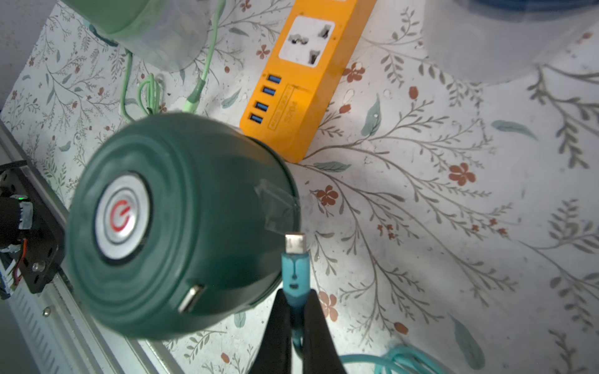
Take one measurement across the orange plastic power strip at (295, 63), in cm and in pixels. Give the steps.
Physical span ≈ 5.6 cm
Opposite edges: (272, 53), (338, 83)
Span in pixels = √((338 - 272)² + (83 - 53)²) = 72 px
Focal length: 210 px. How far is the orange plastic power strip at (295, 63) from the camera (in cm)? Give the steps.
Distance = focal length × physical span / span in pixels = 210 × 5.6 / 72 = 16.3 cm
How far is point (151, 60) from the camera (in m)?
0.220
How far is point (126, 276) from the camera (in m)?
0.072
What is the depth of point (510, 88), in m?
0.135
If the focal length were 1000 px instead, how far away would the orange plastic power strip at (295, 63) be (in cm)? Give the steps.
Distance = focal length × physical span / span in pixels = 1000 × 5.6 / 72 = 77.8 cm
